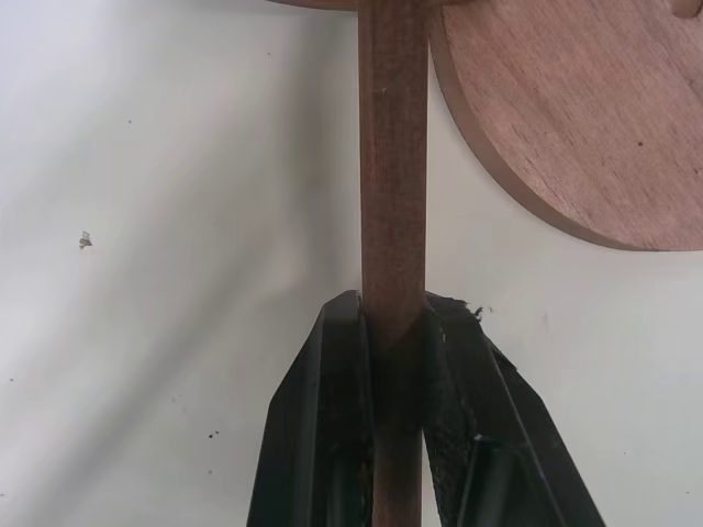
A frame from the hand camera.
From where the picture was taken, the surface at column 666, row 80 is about 12.4 cm away.
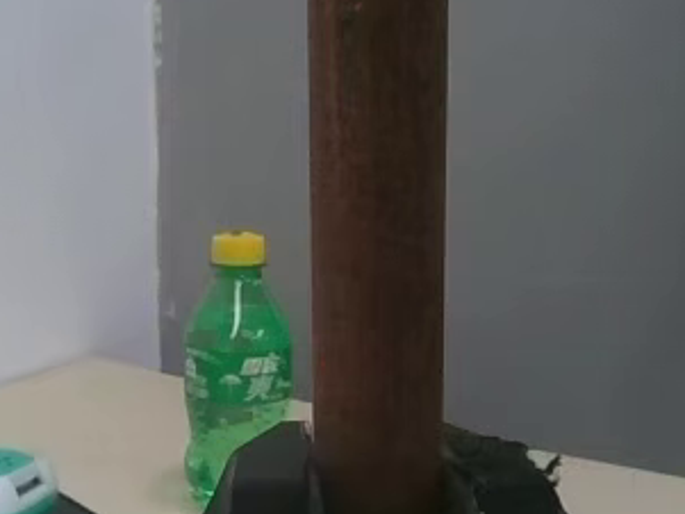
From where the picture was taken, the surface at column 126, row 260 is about 85.7 cm away.
